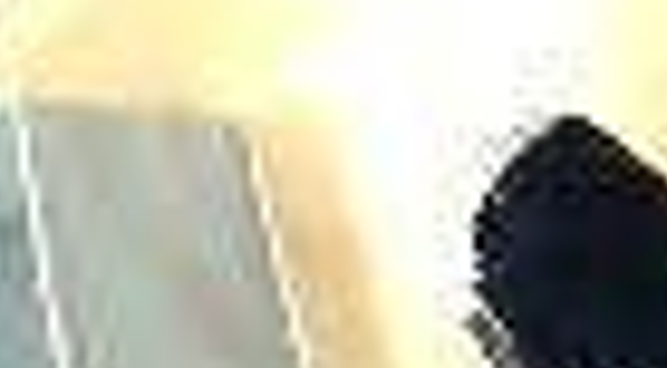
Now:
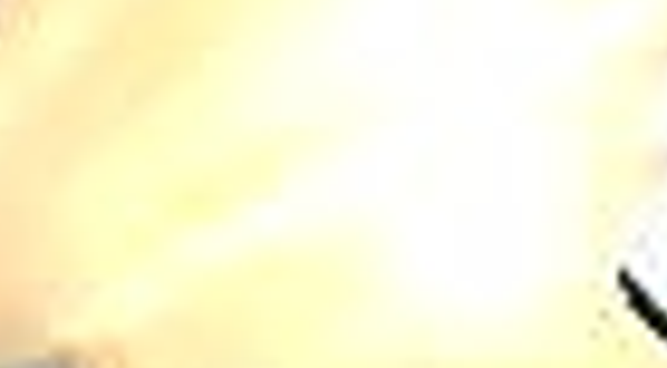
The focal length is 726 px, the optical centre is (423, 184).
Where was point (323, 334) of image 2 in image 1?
[603, 44]
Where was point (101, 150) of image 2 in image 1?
out of view
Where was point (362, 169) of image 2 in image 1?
out of view
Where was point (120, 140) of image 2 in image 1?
out of view
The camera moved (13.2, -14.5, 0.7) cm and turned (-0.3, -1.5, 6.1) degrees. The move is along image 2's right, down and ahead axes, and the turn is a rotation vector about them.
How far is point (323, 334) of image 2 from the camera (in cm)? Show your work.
In image 1: (603, 44)
Lens distortion: small
Corrected for the turn = (603, 44) rotated by (0.3, 1.5, -6.1) degrees = (607, 20)
Shift in y = 20 - 334 = -314 px
Pixels from centre = 20 - 184 = -164 px
Depth = (focal length * move down - pixels from centre * move ahead) / shift = (726 * (-14.5) - (-164) * 0.7) / (-314) = (-10527 - (-114.8)) / (-314) = -10412.2 / (-314) = 33.2 cm
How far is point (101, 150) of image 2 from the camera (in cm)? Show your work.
In image 1: out of view, so can't triangulate
Depth ≈ 42.6 cm
